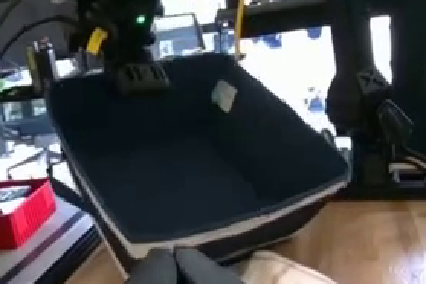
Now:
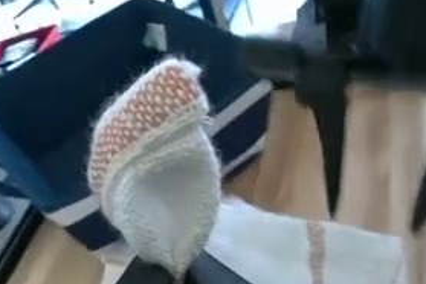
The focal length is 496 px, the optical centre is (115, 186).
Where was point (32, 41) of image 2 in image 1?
[25, 188]
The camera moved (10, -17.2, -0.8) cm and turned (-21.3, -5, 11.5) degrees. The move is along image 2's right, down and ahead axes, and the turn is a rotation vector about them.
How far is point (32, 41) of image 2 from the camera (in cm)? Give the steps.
In image 1: (25, 188)
Lens distortion: small
Corrected for the turn = (25, 188) rotated by (21.3, 5, -11.5) degrees = (48, 13)
Parallax in y = 13 - 41 = -28 px
Pixels from centre = 13 - 186 = -173 px
Depth = (focal length * move down - pixels from centre * move ahead) / parallax = (496 * (-17.2) - (-173) * (-0.8)) / (-28) = (-8531.2 - 138.4) / (-28) = -8669.6 / (-28) = 309.6 cm
